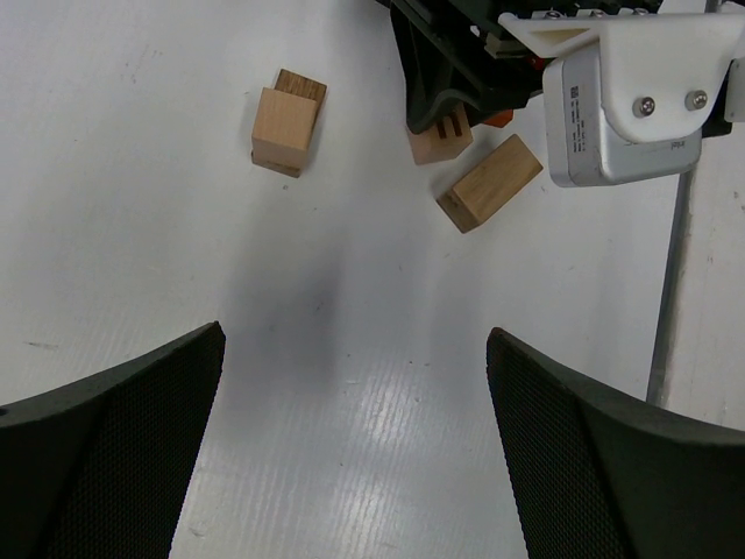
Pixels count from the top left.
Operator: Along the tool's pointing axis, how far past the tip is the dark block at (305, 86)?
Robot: 0.187m.
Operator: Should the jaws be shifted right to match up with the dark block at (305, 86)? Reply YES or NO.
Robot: NO.
